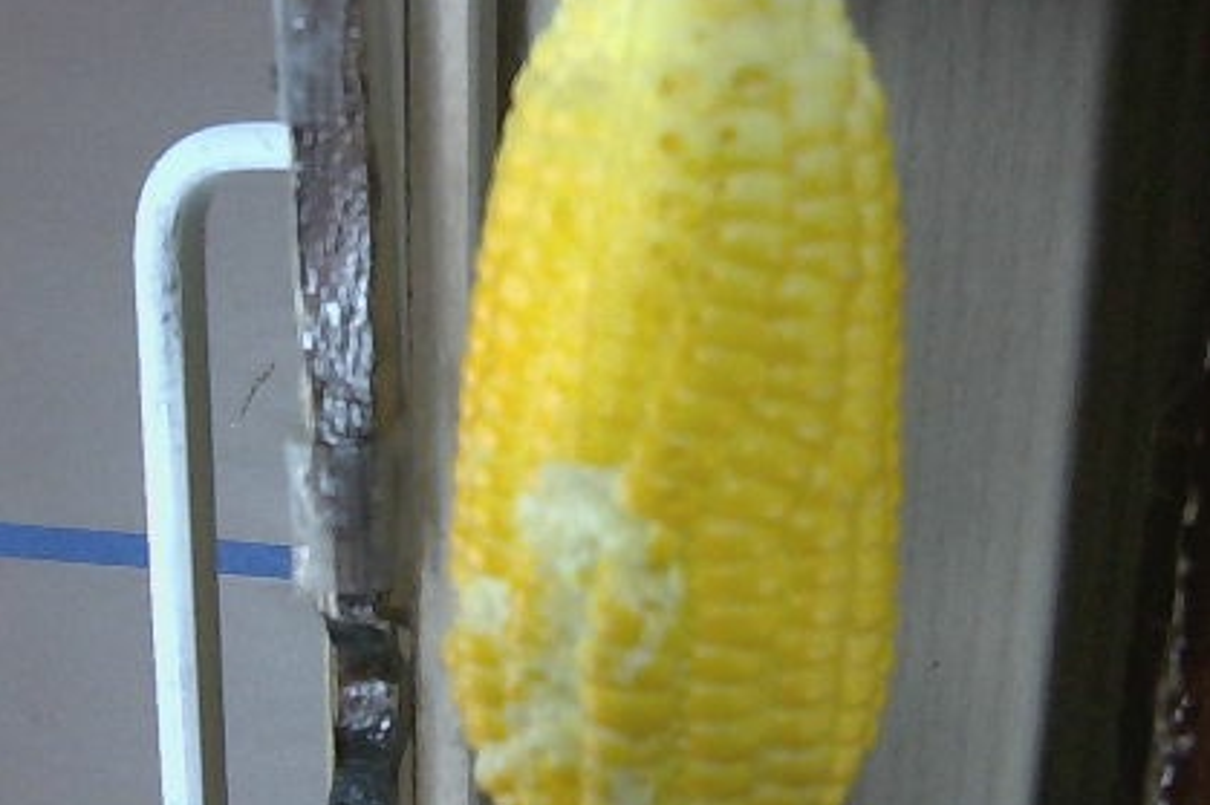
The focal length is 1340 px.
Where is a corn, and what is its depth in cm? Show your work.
Location: (677, 465)
Endpoints: (465, 377), (895, 404)
Apparent size = √((895 − 465)² + (404 − 377)²) = 431 px
Physical size ≈ 4.2 cm
Distance from the camera = focal length × physical size ÷ apparent size = 1340 × 4.2 ÷ 431 = 13.1 cm
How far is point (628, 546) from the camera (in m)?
0.13
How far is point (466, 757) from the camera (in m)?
0.21
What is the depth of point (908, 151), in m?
0.23
